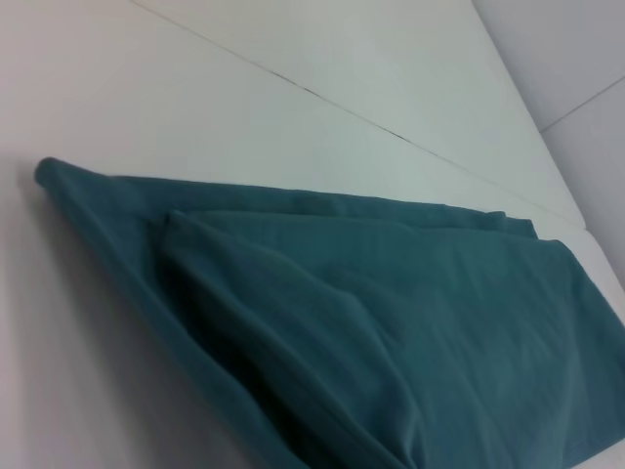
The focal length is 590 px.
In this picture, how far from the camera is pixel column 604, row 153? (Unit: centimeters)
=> 85.7
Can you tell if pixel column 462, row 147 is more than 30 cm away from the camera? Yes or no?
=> yes
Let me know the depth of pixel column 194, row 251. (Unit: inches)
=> 9.9
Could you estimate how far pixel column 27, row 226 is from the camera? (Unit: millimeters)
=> 218
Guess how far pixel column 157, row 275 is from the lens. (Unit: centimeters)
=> 24.2
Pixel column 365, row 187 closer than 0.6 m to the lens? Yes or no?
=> yes
